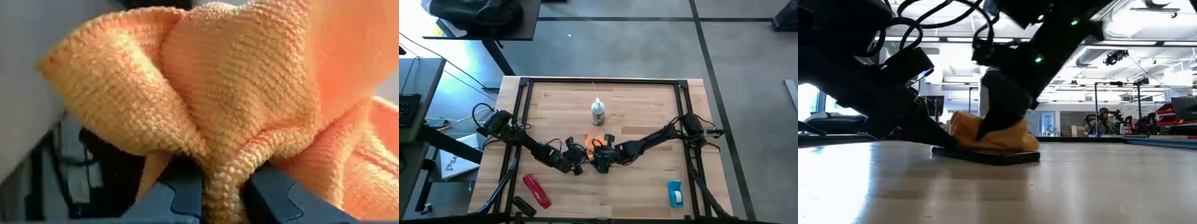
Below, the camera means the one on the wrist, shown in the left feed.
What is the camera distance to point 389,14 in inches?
3.83

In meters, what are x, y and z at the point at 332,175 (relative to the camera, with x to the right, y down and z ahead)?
(0.038, 0.018, 0.093)

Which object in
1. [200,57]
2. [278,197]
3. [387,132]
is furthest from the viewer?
[387,132]

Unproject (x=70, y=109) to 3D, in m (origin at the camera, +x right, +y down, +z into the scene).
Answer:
(-0.035, -0.001, 0.088)

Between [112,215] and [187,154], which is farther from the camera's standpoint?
[112,215]

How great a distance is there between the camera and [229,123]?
0.281 ft

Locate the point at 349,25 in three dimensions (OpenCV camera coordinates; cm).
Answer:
(4.5, -2.6, 9.6)

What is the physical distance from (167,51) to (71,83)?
29 millimetres

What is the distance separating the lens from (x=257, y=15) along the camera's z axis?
0.090 metres

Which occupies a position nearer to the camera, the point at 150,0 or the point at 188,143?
the point at 188,143

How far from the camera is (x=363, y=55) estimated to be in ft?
0.322

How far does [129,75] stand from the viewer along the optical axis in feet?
0.282

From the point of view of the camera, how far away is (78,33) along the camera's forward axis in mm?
86

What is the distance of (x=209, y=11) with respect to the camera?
0.097m

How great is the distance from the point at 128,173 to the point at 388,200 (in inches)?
3.47

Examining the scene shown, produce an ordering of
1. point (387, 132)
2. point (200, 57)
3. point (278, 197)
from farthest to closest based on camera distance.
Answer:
point (387, 132) > point (200, 57) > point (278, 197)

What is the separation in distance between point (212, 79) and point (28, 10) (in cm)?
9.7

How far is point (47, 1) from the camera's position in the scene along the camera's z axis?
0.456 feet

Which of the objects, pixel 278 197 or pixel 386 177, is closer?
pixel 278 197

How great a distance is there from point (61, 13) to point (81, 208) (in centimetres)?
8.3

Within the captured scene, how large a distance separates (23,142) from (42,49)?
0.040 metres

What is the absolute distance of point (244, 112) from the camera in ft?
0.282
